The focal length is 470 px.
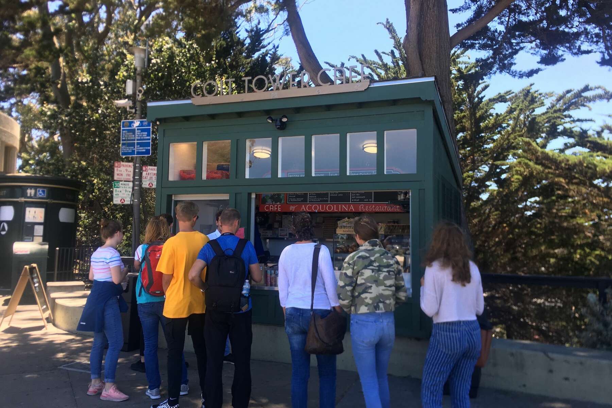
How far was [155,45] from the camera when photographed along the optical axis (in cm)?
1502

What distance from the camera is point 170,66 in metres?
14.5

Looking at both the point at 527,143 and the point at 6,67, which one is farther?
the point at 6,67

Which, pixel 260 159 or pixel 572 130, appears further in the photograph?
pixel 572 130

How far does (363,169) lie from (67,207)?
8.33 m

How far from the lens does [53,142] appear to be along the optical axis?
18.3m

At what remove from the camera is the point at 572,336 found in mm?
6211

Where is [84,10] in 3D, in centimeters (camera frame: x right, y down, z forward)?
(-672, -588, 1414)

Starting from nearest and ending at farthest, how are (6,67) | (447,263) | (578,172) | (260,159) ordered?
(447,263), (260,159), (578,172), (6,67)

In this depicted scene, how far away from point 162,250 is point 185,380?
1511mm

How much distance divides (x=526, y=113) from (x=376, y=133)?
11505mm

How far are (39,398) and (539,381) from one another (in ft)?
16.4

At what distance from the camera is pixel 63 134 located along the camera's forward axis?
15.8m

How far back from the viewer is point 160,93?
1477 cm

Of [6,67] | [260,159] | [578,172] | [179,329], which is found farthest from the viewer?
[6,67]

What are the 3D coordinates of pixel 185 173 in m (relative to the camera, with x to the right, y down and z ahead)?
(-1.70, -0.42, 6.56)

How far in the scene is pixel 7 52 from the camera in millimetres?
13336

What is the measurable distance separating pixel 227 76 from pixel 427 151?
11.7 metres

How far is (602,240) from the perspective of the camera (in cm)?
1148

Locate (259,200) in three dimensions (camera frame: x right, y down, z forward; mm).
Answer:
(-675, -56, 6719)

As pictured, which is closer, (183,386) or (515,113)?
(183,386)

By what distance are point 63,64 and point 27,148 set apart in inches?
601

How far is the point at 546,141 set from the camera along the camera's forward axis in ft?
46.4
